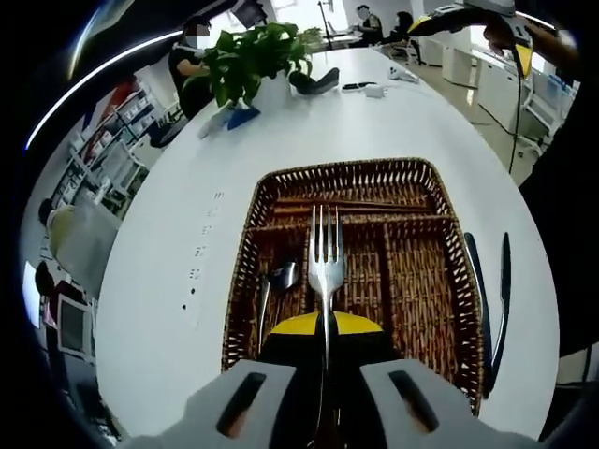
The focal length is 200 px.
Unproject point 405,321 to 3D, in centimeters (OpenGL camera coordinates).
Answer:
(9.6, -10.0, -18.1)

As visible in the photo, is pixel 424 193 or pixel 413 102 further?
pixel 413 102

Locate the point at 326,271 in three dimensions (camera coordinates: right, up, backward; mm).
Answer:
(6, -30, -138)

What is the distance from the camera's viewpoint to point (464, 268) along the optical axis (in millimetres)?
157

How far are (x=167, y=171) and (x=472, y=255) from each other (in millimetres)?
863

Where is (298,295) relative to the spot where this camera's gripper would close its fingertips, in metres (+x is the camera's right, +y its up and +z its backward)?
(-0.020, -0.027, -0.096)

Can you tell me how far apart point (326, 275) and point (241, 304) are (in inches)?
5.08

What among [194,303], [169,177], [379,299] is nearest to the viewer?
[379,299]

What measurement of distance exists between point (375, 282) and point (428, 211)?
0.406 ft

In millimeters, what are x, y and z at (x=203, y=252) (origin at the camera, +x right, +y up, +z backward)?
(-197, -40, -298)

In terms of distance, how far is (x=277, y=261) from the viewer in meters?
0.246

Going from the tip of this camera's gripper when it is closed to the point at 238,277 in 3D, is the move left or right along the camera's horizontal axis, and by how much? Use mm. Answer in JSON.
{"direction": "left", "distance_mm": 88}

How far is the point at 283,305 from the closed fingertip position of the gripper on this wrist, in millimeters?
108

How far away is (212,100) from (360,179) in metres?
1.324

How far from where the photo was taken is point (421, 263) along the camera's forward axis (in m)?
0.210

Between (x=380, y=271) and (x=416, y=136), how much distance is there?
30.1cm

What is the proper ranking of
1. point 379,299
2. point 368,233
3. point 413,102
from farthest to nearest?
point 413,102, point 368,233, point 379,299

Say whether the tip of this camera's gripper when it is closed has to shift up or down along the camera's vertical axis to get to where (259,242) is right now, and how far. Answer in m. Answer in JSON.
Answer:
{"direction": "up", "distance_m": 0.033}

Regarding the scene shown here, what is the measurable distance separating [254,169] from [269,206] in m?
0.142

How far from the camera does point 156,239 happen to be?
0.354 meters

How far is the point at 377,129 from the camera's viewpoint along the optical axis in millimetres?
370

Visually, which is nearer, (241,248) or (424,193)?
(241,248)

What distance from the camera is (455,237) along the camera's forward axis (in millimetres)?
177

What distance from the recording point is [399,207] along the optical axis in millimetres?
253

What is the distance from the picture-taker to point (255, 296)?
0.746ft

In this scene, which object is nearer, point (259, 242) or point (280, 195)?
point (259, 242)

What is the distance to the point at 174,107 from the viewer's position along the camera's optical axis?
9.324 ft
